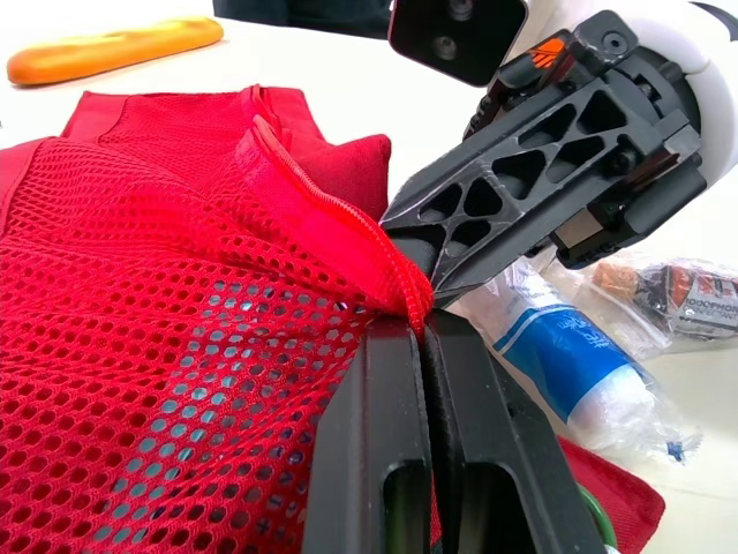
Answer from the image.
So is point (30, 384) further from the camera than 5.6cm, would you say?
yes
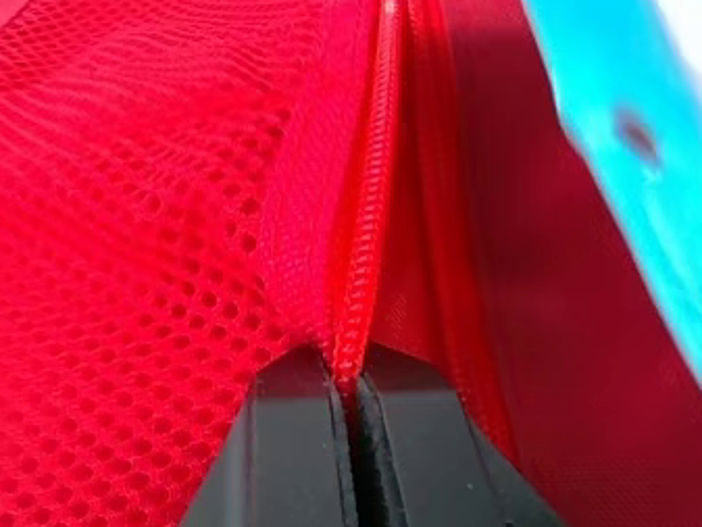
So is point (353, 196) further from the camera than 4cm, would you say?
yes
